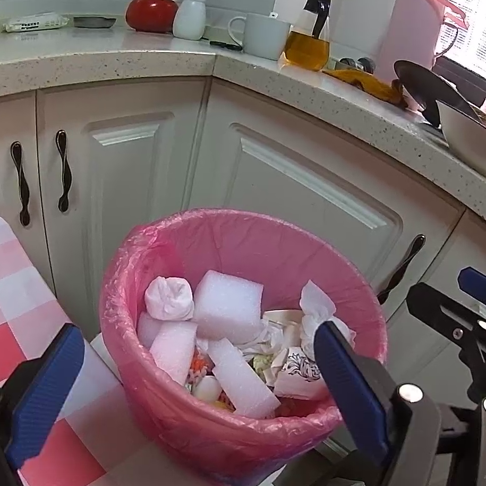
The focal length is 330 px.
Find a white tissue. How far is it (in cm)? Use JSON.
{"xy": [167, 295], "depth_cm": 30.9}
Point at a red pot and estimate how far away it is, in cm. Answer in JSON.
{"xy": [152, 12], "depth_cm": 65.0}
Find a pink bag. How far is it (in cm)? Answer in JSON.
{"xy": [237, 451], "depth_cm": 18.1}
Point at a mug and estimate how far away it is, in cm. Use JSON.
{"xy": [264, 36], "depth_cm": 53.4}
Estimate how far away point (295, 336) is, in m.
0.320
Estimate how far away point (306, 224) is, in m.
0.486
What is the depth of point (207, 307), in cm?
32.4
